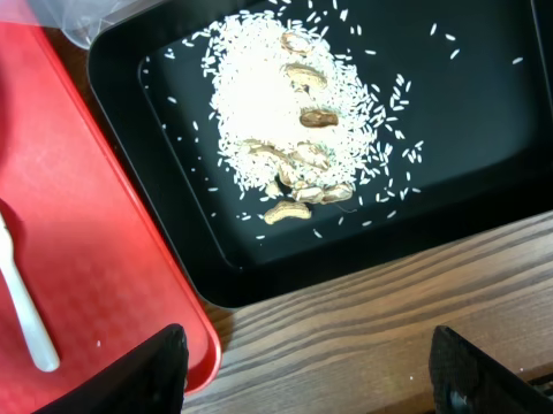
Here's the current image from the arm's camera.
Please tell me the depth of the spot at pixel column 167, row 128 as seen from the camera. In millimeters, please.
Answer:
263 millimetres
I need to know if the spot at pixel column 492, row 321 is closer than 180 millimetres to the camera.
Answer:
no
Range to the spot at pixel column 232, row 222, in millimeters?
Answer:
277 millimetres
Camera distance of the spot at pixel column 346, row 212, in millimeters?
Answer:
262 millimetres
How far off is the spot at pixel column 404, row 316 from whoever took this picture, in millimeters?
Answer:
283 millimetres
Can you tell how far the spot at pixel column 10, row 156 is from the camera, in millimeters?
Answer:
286 millimetres
